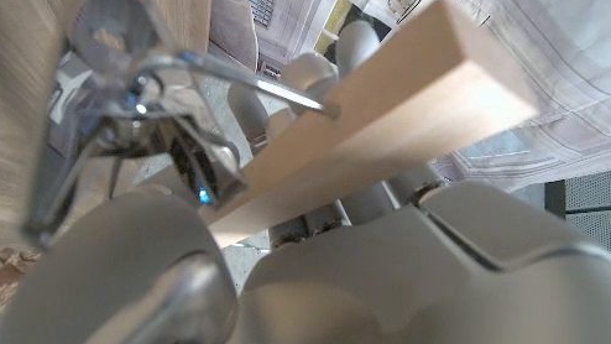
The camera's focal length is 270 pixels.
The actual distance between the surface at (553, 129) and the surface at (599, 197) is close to 103.7 cm.
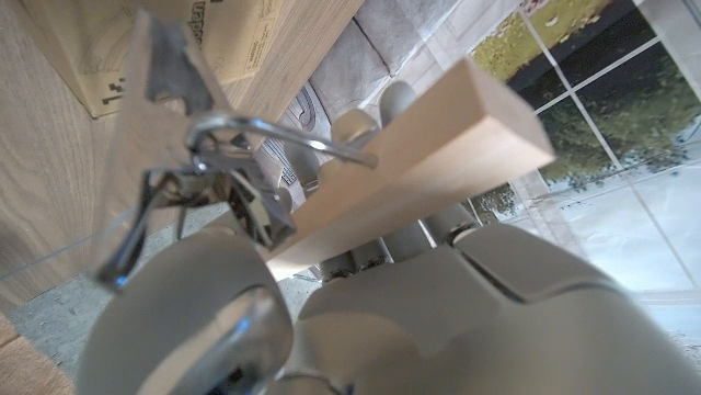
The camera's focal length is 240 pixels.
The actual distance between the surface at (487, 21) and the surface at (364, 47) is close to 20.5 cm.
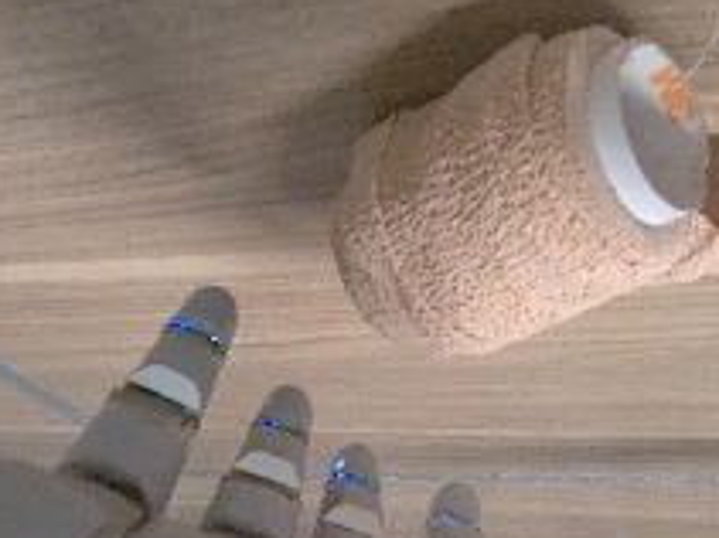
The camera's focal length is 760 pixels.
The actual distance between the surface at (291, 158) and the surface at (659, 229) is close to 11.7 cm.
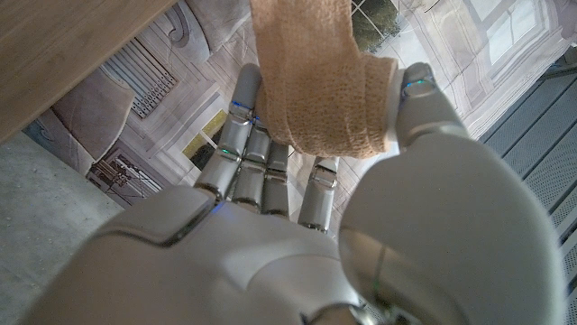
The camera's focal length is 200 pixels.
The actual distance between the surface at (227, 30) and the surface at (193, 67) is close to 13.3 cm.
